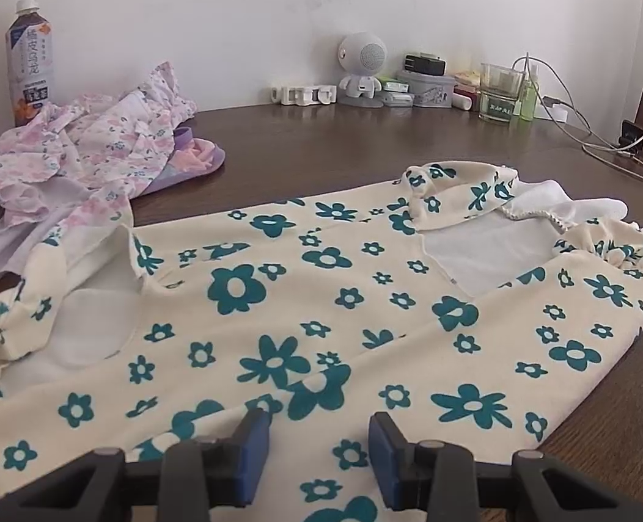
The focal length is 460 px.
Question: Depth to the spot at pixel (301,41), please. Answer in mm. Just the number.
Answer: 714

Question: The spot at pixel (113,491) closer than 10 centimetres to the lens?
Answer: Yes.

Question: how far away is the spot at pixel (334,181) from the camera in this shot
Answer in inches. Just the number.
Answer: 16.2

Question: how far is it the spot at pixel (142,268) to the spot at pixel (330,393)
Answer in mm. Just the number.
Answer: 137

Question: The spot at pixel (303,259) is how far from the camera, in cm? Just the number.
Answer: 27.3

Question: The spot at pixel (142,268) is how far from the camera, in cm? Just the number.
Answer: 24.8

